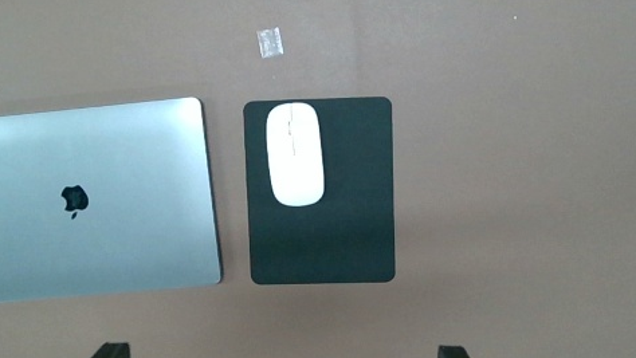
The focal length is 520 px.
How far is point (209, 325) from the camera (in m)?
0.600
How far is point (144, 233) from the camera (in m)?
0.584
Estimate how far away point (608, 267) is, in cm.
57.6
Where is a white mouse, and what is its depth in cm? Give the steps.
Pixel: (294, 152)
Edge pixels: (290, 104), (299, 205)
Apparent size = √((299 − 290)² + (205 − 104)²) = 101 px
Physical size ≈ 11.1 cm
Distance = focal length × physical size / apparent size = 520 × 11.1 / 101 = 57.1 cm
